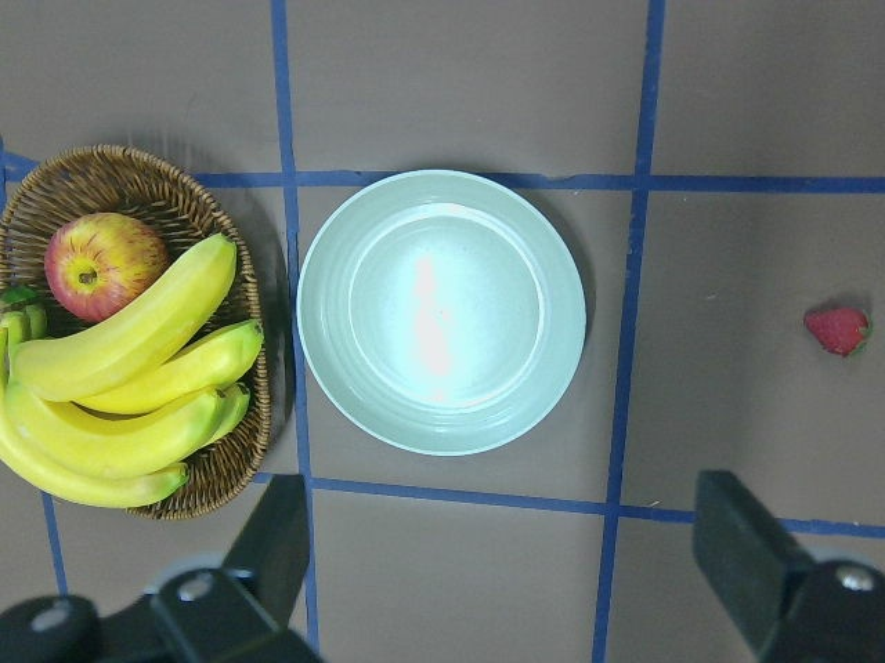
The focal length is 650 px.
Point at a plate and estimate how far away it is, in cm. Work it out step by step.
Position in the image: (440, 310)
Edge pixels: (337, 209), (544, 415)
Size in pixels = √((544 - 337)² + (415 - 209)²) = 292 px
Real size ≈ 19.7 cm
Distance from the camera = focal length × real size / size in pixels = 650 × 19.7 / 292 = 43.9 cm
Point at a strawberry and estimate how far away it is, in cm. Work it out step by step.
Position in the image: (844, 328)
Edge pixels: (835, 308), (841, 356)
Size in pixels = √((841 - 835)² + (356 - 308)²) = 48 px
Real size ≈ 3.0 cm
Distance from the camera = focal length × real size / size in pixels = 650 × 3.0 / 48 = 40.6 cm
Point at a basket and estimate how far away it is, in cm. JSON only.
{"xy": [100, 178], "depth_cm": 45.0}
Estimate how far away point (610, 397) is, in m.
0.456
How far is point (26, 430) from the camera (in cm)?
44.3
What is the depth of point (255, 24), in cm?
43.0
